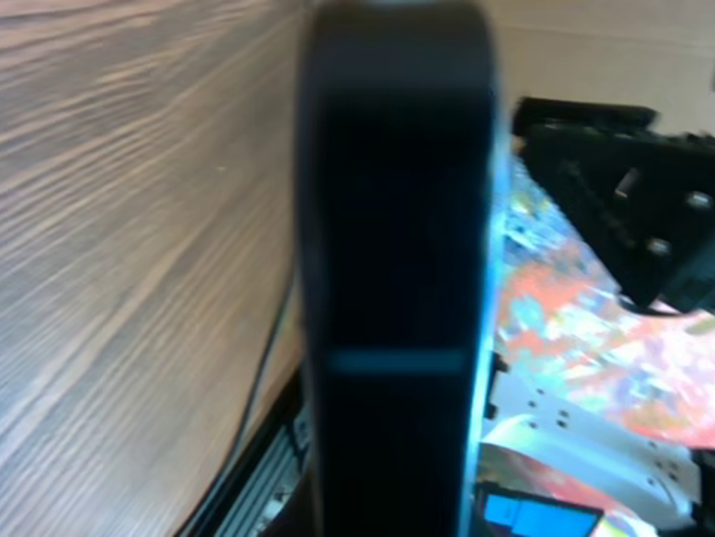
Input: Can you tell how far the point at [298, 373] is from the camera? In mm, please. No need to be exact.
Output: 458
Input: distance from the point at [298, 373] to the point at [626, 87]? In mm, please. No need to be exact.
Output: 647
Input: Which of the point at [589, 152] and the point at [626, 87] is at the greater distance from the camera?
Output: point at [626, 87]
Input: Tell me the distance between the camera and the point at [654, 30]. In mm, please. No need to be exact.
Output: 650
Input: what depth is the point at [45, 303] at
In mm, please. No need to be exact.
Output: 215
